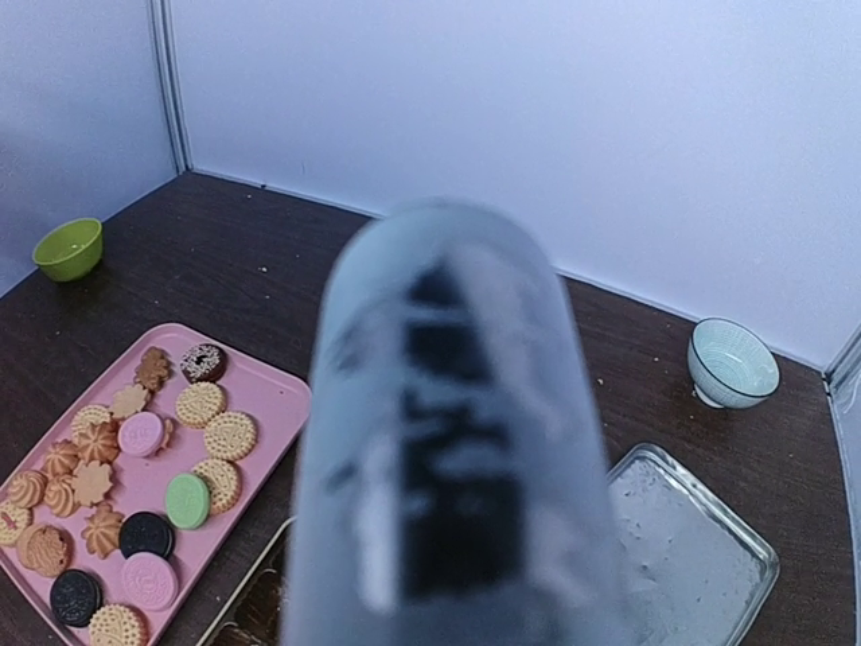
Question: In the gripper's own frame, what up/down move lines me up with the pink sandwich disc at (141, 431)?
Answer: down: 0.131 m

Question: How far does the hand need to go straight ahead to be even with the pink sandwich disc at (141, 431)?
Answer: 0.197 m

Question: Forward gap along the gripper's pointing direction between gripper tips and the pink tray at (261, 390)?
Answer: 0.276 m

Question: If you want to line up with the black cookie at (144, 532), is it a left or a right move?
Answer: left

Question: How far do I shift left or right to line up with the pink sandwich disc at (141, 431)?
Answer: left: 0.255 m

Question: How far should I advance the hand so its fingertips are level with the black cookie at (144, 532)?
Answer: 0.119 m

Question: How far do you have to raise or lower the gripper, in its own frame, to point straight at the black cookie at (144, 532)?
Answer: down: 0.168 m

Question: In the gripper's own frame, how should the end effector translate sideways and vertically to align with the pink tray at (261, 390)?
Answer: left: 0.166 m; down: 0.134 m

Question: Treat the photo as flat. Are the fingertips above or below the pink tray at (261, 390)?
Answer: below

